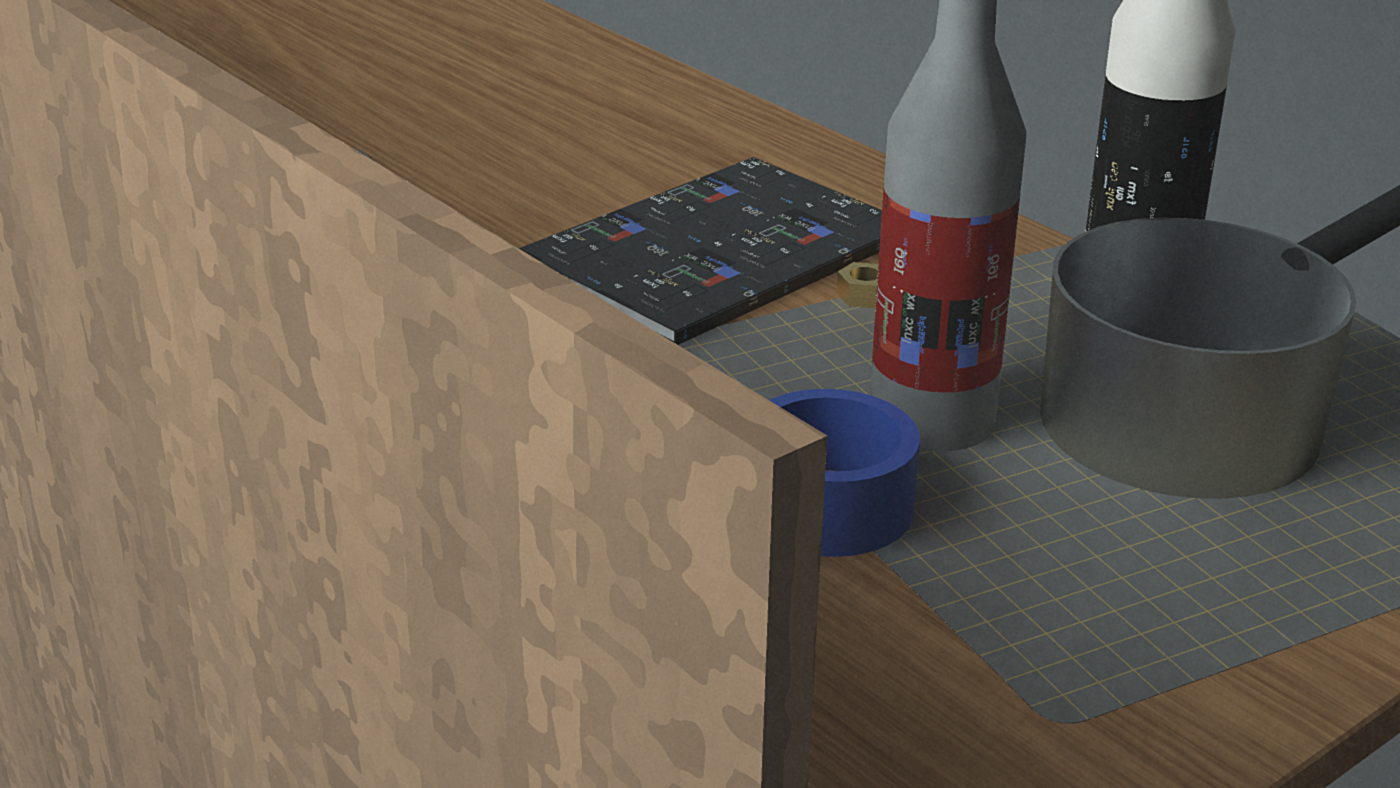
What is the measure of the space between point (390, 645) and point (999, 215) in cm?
44.3

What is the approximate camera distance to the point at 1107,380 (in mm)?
1054

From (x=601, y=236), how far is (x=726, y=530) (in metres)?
0.794

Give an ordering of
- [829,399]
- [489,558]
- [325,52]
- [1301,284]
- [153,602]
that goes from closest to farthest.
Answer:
[489,558]
[153,602]
[829,399]
[1301,284]
[325,52]

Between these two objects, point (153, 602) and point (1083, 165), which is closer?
point (153, 602)

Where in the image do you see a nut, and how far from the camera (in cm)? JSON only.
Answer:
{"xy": [858, 284], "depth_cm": 124.9}

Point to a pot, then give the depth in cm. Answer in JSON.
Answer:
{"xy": [1198, 394], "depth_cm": 103.0}

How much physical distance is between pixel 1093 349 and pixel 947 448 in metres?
0.106

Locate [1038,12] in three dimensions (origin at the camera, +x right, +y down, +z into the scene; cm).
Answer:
(65.3, -73.5, 365.1)

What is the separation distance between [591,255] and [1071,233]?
1644mm

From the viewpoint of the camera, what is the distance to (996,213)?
103.3 centimetres

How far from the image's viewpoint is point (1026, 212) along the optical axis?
2869mm

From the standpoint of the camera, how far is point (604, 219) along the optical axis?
4.410ft

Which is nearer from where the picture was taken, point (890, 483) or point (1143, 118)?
point (890, 483)

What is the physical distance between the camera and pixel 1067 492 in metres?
1.069

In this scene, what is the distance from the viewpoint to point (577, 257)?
129.2 cm

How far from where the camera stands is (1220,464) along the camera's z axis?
105.3cm

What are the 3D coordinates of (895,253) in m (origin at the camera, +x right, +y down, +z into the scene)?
(0.109, -0.078, 1.057)

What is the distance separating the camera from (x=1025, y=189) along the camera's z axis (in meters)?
2.942
